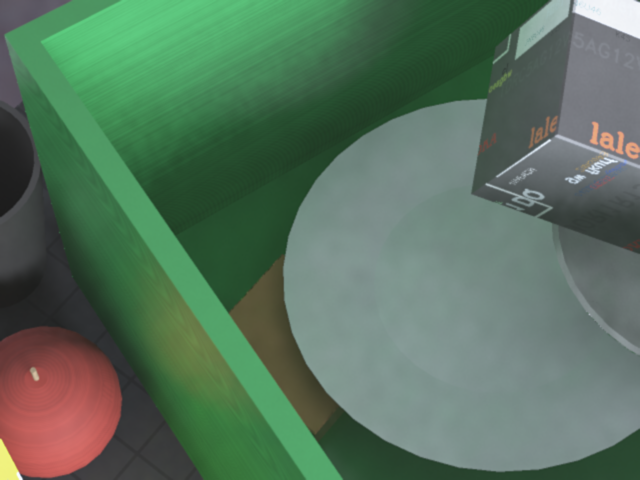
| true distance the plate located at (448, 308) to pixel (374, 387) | 5.9 cm |
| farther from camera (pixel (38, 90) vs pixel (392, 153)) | Pixel (392, 153) |
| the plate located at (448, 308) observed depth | 68.0 cm |
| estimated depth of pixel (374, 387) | 65.1 cm |
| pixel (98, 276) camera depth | 62.6 cm |
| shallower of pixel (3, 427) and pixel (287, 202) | Pixel (3, 427) |
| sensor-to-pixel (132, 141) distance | 61.4 cm |
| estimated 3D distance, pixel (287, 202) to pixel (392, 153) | 6.2 cm |
